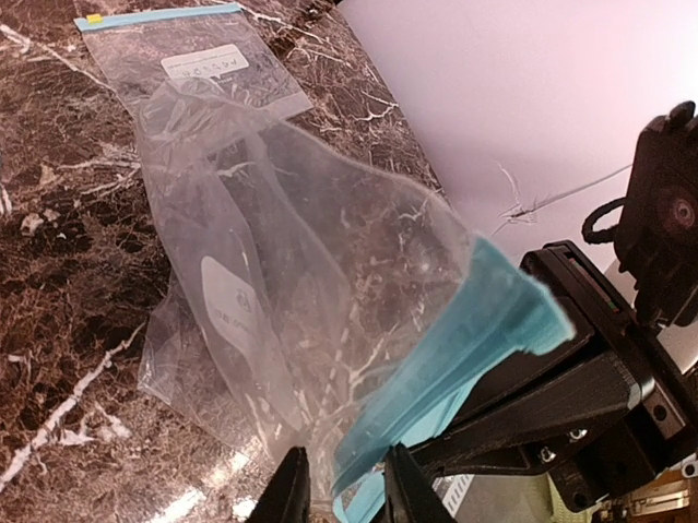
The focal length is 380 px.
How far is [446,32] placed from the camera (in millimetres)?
620

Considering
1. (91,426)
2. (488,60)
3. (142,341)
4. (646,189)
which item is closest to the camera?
(646,189)

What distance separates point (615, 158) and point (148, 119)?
691 mm

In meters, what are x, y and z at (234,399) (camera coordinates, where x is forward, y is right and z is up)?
(0.241, -0.079, -0.096)

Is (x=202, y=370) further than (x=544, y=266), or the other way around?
(x=202, y=370)

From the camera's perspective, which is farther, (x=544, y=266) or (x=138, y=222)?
(x=138, y=222)

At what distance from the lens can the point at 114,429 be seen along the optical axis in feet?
0.571

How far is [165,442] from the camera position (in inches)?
7.67

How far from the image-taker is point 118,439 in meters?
0.174

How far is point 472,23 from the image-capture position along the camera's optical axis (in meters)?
0.587

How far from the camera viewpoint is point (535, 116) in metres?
0.588

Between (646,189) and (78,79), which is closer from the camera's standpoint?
(646,189)

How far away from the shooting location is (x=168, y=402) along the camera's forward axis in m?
0.207

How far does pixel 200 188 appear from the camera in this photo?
27.3 centimetres

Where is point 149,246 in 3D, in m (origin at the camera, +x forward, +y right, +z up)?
(0.232, -0.137, 0.011)

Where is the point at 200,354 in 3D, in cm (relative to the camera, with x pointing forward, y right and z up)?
(23.5, -10.0, -6.3)

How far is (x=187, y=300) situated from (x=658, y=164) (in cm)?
25.8

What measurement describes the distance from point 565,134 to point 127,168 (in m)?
0.662

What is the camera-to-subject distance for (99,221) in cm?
20.8

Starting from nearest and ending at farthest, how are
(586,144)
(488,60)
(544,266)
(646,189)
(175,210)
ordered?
(646,189) < (544,266) < (175,210) < (586,144) < (488,60)

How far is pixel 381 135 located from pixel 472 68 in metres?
0.264

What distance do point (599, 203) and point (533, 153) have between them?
0.154 m

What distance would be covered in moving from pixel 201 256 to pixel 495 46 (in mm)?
638
